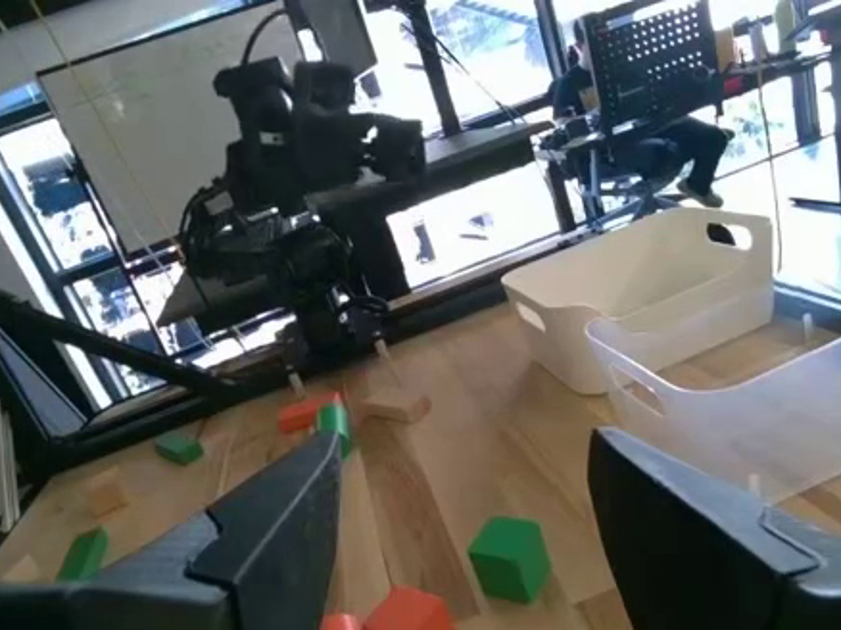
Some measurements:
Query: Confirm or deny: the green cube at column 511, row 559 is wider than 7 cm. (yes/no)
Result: no
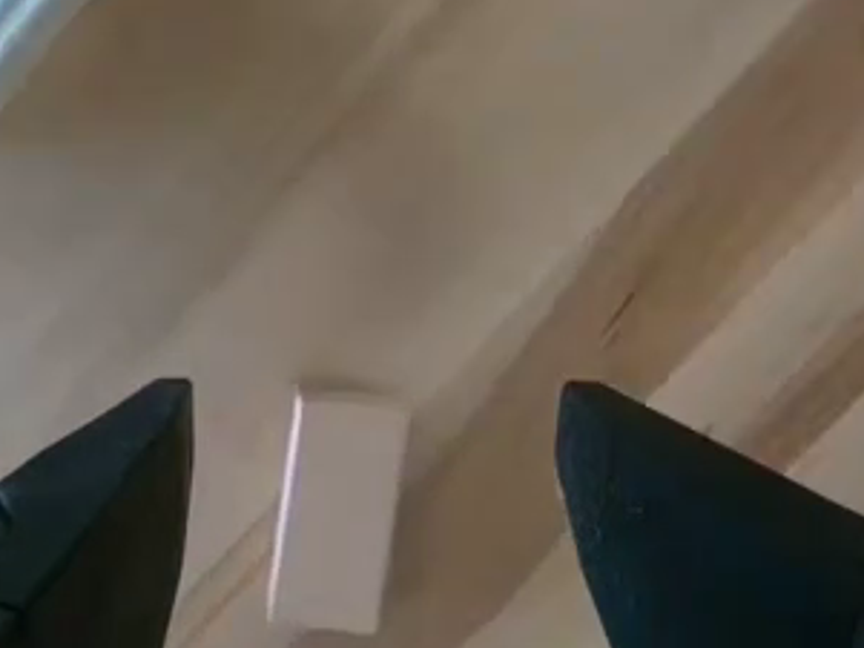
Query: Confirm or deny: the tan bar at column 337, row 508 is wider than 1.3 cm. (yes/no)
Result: yes
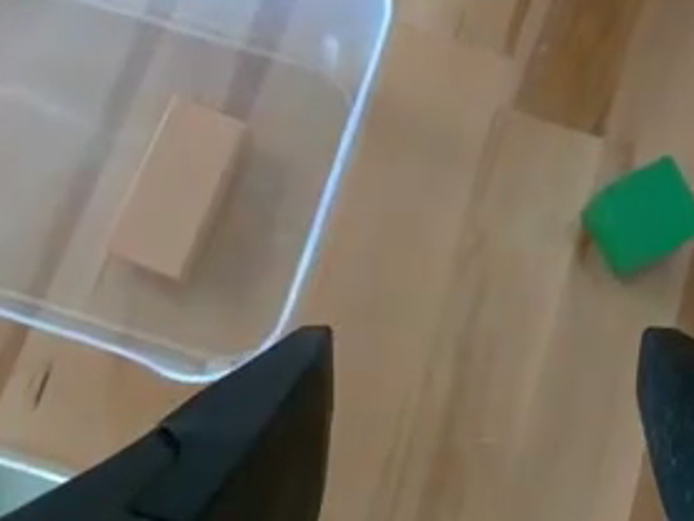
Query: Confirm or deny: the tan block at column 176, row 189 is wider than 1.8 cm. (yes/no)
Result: yes
